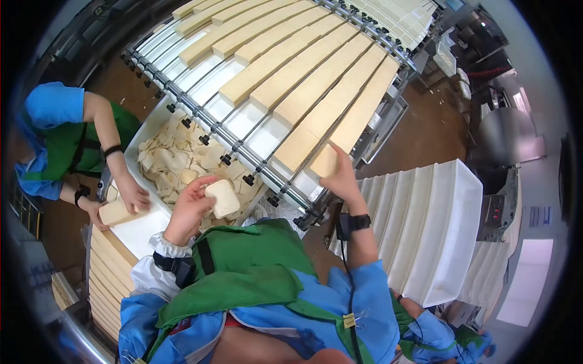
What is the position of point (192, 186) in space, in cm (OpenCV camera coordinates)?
(-20.3, 1.4, 35.2)

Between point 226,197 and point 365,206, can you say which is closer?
point 226,197

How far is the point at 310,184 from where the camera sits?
1.834 feet

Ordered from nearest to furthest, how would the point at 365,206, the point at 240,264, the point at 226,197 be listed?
the point at 240,264 → the point at 226,197 → the point at 365,206

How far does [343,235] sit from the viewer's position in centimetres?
43.1

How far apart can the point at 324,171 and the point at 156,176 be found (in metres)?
0.69

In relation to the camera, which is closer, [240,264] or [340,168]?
[240,264]

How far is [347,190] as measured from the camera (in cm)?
45.6

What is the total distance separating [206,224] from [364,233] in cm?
64.5

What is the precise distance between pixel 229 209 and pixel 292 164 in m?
0.22

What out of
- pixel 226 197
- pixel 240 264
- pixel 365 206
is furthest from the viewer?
pixel 365 206

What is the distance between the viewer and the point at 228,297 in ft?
0.66

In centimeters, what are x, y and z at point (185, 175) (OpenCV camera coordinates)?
(-42.1, -1.6, 67.5)

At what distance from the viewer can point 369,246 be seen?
421 mm

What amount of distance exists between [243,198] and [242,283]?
1.894 feet

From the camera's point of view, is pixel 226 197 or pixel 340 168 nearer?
pixel 226 197

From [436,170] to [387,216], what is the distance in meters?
0.41

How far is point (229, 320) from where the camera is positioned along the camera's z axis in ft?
0.58

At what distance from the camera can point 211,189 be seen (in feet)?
1.24

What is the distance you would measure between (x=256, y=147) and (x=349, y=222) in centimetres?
34.4

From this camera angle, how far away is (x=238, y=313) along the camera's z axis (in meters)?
0.19

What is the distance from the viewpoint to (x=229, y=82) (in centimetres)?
51.2

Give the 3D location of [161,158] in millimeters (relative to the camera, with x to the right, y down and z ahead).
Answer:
(-540, -90, 651)
